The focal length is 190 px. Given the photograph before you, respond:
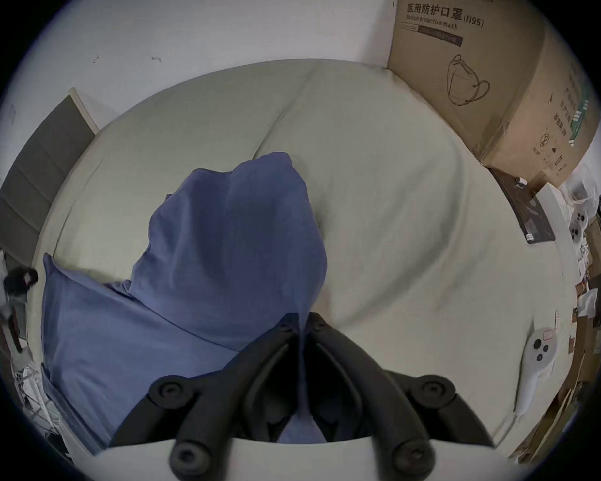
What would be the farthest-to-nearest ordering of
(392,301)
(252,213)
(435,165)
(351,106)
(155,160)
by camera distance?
(351,106) → (155,160) → (435,165) → (252,213) → (392,301)

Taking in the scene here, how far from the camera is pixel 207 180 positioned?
0.162 meters

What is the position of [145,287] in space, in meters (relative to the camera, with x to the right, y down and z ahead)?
(-0.135, 0.041, 0.121)

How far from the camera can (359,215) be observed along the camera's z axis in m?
0.159

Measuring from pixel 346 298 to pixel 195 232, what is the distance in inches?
5.12

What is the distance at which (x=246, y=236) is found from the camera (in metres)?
0.145

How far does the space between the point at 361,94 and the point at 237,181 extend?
316 millimetres

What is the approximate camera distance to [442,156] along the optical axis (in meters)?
0.203

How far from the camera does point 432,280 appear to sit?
132 mm

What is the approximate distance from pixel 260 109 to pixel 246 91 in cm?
12.1

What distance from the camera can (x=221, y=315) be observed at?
0.119 meters

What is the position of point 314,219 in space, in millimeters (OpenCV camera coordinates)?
(11, -17, 149)

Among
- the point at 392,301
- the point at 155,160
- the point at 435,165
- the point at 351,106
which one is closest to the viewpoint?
the point at 392,301

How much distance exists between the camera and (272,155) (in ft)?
0.574

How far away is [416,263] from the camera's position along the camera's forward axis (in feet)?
0.455

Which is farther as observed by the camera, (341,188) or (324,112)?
(324,112)

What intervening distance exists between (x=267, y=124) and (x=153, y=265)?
0.228 meters

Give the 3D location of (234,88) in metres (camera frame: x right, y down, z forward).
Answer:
(-0.153, -0.349, 0.315)

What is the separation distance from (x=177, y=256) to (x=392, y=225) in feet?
0.616

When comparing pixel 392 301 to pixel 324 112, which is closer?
pixel 392 301

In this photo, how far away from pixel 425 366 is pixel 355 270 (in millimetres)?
102

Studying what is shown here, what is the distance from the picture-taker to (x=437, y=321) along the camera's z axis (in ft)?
0.385

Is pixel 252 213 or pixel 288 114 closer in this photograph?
pixel 252 213
